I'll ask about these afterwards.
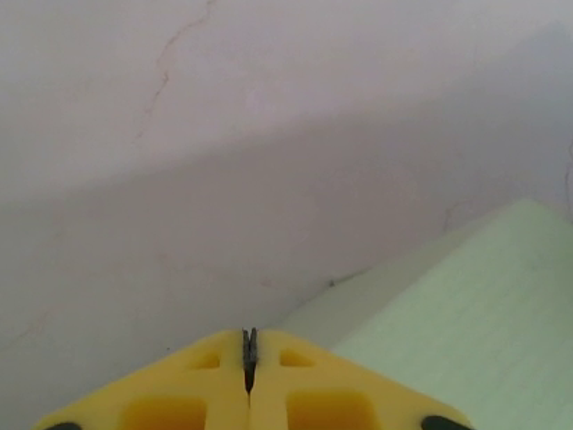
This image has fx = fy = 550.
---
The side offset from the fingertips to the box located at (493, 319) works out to 6 cm to the right.
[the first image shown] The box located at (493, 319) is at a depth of 12 cm.
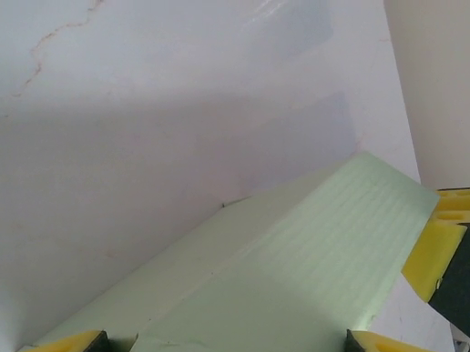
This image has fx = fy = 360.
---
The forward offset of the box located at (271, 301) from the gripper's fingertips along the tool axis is 1 cm.
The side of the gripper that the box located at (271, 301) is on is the right.
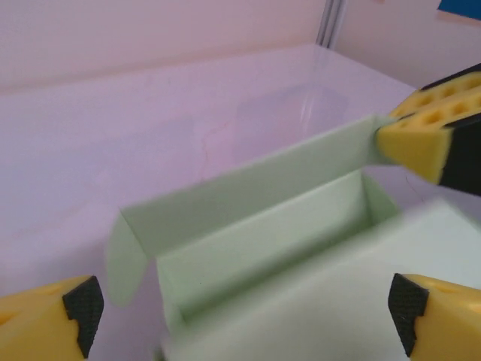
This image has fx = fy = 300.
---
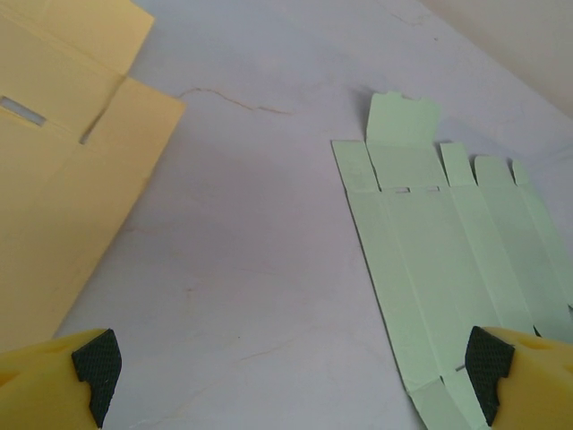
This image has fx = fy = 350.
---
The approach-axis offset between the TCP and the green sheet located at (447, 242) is 20 cm.
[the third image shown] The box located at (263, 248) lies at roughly 18 cm from the camera.
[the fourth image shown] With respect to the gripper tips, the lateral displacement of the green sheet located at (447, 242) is 14 cm to the right.
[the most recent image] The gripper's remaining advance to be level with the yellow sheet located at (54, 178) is 8 cm.
